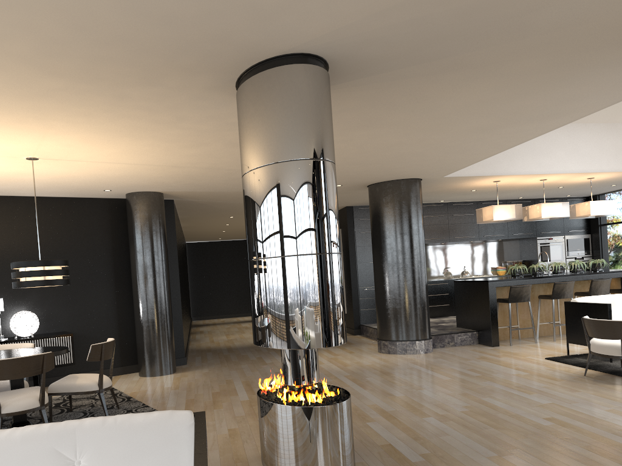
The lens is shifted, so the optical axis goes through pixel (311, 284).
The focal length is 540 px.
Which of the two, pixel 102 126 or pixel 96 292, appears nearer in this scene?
pixel 102 126

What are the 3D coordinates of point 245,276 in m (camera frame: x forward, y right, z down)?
(19.05, -2.32, -0.26)

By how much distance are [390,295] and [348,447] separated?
205 inches

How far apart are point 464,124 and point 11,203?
6.14 metres

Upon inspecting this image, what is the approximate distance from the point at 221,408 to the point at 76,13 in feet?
13.2

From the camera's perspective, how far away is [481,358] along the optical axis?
7.63 metres

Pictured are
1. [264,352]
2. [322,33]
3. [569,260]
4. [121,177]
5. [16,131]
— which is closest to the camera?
[322,33]

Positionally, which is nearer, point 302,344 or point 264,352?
point 302,344

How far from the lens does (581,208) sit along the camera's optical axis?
947 cm

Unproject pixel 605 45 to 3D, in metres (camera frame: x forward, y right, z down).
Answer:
(3.53, 1.94, -1.58)

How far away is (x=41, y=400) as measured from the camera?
491 cm

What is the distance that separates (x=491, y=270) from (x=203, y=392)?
847cm

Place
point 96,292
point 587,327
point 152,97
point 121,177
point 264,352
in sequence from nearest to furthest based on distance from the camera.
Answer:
point 152,97 < point 587,327 < point 121,177 < point 96,292 < point 264,352

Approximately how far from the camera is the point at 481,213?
924 centimetres

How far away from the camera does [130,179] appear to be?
6910 mm

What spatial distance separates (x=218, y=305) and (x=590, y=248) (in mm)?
11737

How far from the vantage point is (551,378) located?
607 cm

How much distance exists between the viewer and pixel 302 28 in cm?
300

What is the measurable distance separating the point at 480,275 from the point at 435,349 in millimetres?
4627

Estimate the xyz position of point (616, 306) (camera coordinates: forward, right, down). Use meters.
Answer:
(7.31, 4.17, 0.30)

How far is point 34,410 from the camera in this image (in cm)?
486

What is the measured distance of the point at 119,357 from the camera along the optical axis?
8275mm

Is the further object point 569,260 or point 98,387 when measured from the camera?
point 569,260
